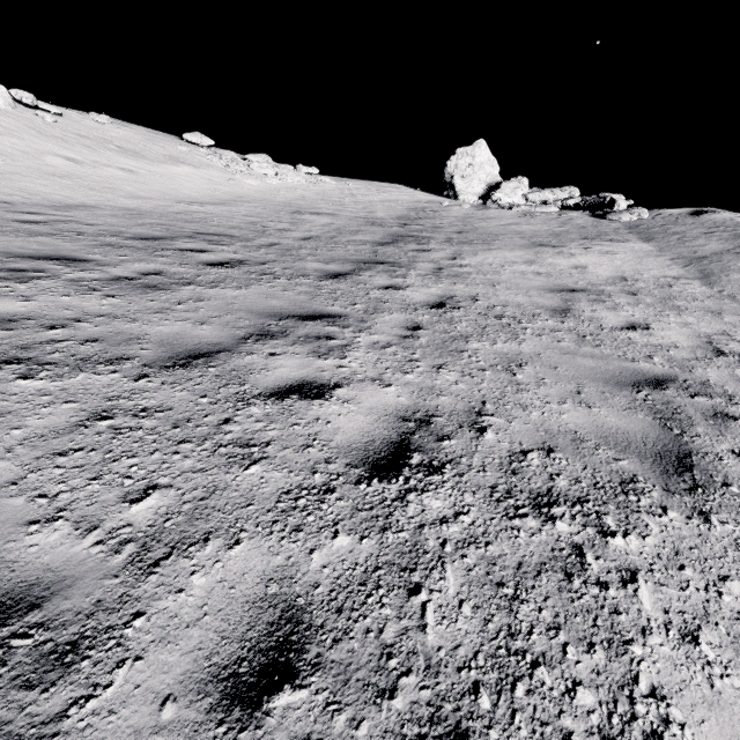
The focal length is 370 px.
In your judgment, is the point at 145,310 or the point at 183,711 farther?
the point at 145,310

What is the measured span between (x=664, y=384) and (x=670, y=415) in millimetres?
850

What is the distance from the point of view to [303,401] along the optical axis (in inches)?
119

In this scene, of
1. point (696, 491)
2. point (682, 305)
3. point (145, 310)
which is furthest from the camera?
point (682, 305)

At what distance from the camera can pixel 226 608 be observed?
1.54 m

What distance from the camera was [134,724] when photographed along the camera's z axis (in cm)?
119

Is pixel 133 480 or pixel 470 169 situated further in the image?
pixel 470 169

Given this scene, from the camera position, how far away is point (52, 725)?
116cm

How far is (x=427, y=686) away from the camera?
1381 millimetres

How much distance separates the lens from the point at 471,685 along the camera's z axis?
1.40 m

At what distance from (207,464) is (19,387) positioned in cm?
167

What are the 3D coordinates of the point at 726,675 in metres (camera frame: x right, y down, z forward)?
(1.47, 1.26, 1.53)

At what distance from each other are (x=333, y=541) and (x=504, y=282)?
7320 mm

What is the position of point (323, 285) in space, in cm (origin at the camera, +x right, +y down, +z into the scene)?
(-82, -148, 646)

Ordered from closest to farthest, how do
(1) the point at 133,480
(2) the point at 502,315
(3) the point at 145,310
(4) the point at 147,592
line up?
(4) the point at 147,592 < (1) the point at 133,480 < (3) the point at 145,310 < (2) the point at 502,315

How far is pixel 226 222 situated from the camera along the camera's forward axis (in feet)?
35.7

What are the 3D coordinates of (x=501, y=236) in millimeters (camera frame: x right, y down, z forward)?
(4506, -4585, 12703)

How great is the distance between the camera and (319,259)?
819 centimetres

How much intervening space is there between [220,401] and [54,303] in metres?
2.89

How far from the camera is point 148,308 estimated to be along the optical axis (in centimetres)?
443

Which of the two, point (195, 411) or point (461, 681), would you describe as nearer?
point (461, 681)

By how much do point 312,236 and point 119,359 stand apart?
28.0 ft

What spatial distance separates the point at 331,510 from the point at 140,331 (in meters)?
3.01
